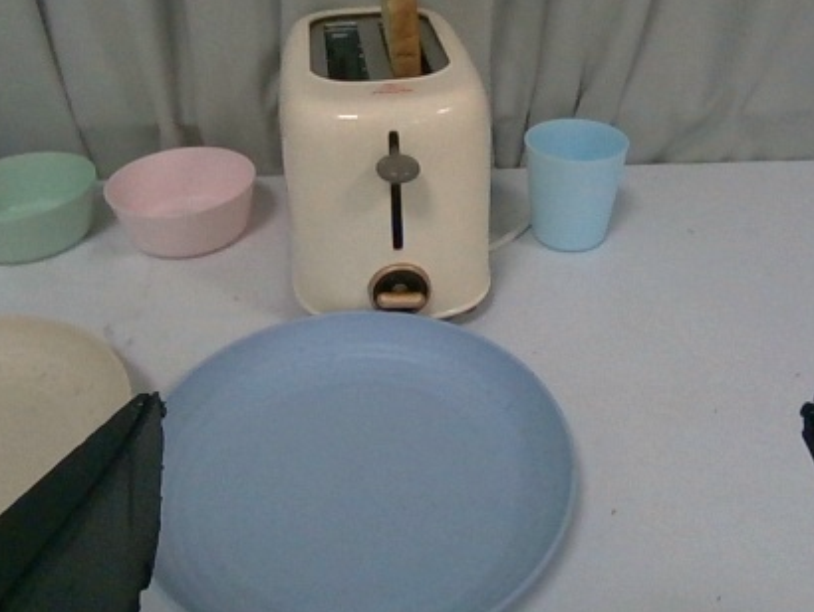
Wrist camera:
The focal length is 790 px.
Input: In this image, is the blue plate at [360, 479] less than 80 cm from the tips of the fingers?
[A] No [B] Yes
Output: [B] Yes
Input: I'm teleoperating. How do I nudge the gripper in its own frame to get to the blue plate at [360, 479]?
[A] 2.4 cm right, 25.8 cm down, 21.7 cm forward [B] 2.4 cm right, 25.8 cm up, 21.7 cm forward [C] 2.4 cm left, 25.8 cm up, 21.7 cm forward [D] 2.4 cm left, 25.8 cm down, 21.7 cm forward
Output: [D] 2.4 cm left, 25.8 cm down, 21.7 cm forward
